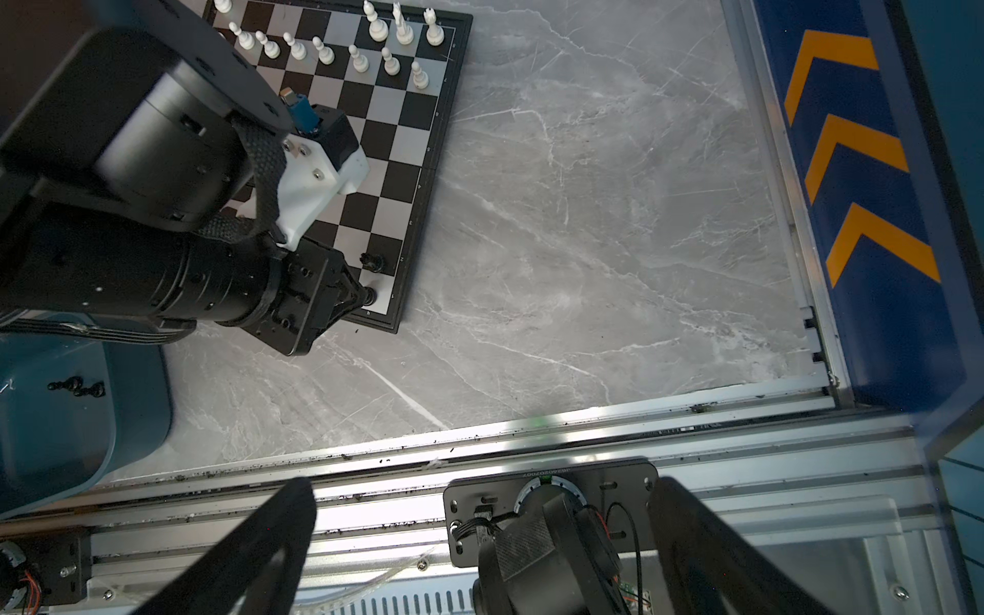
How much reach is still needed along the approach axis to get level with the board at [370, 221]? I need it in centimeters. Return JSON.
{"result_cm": 28.6}
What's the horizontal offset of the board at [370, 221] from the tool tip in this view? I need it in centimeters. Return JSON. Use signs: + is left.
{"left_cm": 10.8}
